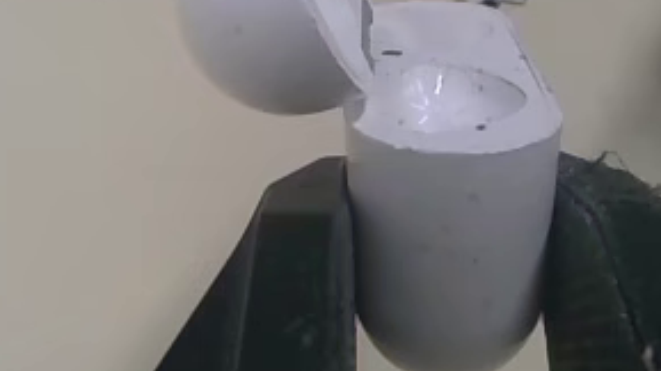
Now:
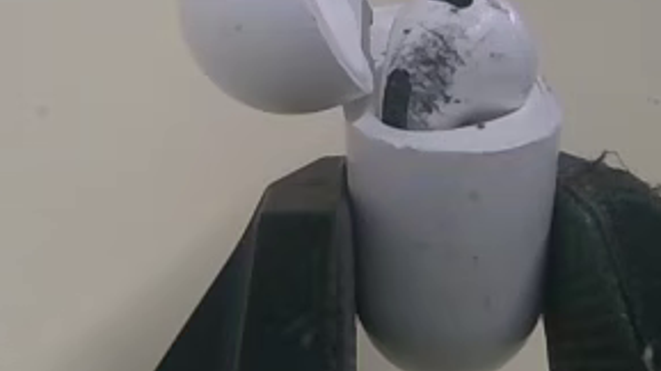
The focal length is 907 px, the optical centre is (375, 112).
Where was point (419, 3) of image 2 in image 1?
moved
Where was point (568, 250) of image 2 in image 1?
on the gripper
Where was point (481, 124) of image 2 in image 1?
moved
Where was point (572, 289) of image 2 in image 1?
on the gripper
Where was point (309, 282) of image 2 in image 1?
on the gripper
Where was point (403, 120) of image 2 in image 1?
moved
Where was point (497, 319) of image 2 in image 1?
on the gripper
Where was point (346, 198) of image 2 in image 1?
on the gripper
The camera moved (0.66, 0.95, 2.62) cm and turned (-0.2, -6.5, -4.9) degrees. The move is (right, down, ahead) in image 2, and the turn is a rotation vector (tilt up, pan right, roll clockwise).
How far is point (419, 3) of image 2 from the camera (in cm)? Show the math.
Same point in image 1: it moved, so can't triangulate
Estimated depth ≈ 8.1 cm
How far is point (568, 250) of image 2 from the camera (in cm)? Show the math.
Same point in image 1: it moves with the camera, so can't triangulate
Estimated depth ≈ 7.8 cm
